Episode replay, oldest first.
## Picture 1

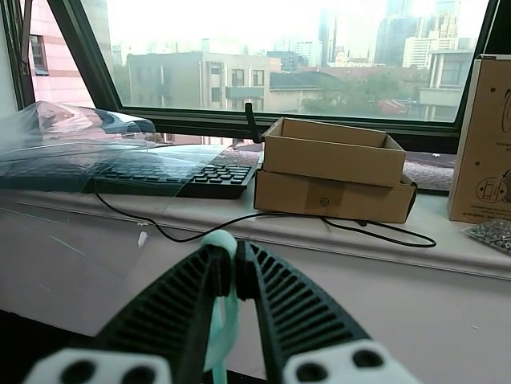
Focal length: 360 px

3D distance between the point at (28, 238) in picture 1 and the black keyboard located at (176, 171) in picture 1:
220 mm
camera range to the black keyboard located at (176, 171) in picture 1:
460 mm
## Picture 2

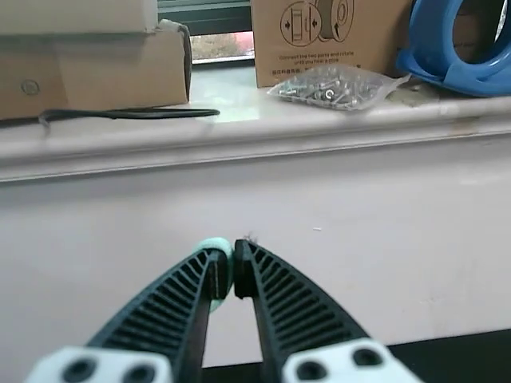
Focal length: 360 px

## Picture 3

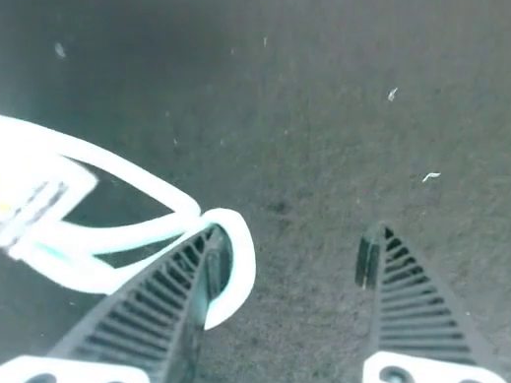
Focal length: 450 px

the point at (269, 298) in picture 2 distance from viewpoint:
101 mm
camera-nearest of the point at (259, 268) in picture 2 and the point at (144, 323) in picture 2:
the point at (144, 323) in picture 2
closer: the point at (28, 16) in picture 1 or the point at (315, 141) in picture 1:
the point at (315, 141) in picture 1
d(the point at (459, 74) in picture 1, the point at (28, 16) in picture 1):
677 mm
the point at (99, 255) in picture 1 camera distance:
462 mm
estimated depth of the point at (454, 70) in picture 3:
258 mm
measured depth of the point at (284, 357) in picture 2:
80 mm
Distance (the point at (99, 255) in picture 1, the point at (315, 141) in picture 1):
308 mm
